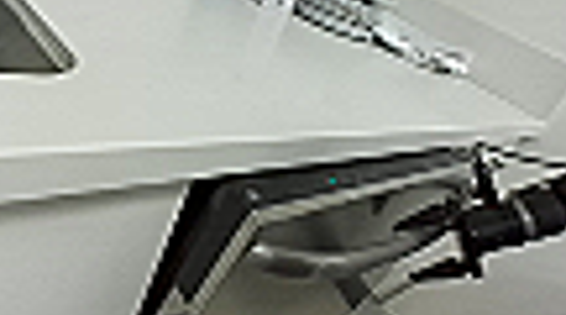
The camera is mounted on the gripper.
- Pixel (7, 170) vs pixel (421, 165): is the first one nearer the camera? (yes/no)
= Yes.
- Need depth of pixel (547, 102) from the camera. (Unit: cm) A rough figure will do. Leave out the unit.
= 126
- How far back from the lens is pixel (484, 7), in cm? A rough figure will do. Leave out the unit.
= 135
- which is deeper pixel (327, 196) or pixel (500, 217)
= pixel (500, 217)
